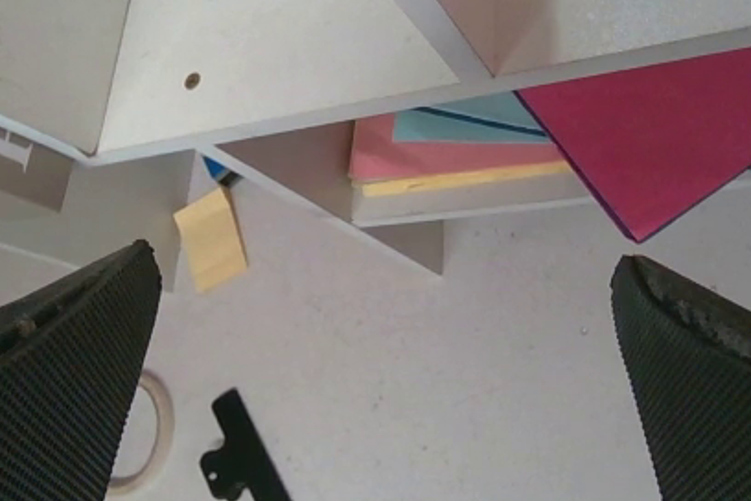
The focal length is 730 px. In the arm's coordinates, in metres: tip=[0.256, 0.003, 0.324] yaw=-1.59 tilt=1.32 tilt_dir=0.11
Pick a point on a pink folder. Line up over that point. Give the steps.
Pink folder: pixel (654, 137)
Spot straight below the gripper: (651, 418)
Error right in the picture ≈ 0.038 m
Error up in the picture ≈ 0.105 m
Picture right, in the arm's axes = (cos(yaw), sin(yaw)) = (cos(-1.59), sin(-1.59)) = (-0.019, -1.000)
Picture up, in the arm's axes = (-sin(yaw), cos(yaw)) = (1.000, -0.019)
Move = error right × picture right + error up × picture up = 0.038 × (-0.019, -1.000) + 0.105 × (1.000, -0.019) = (0.104, -0.040) m
New position = tip + move = (0.256, 0.003) + (0.104, -0.040) = (0.360, -0.037) m
Length of the move = √(0.104² + (-0.040)²) = 0.111 m
Already lined up (within 0.02 m)? 0.111 ≥ 0.02, so no
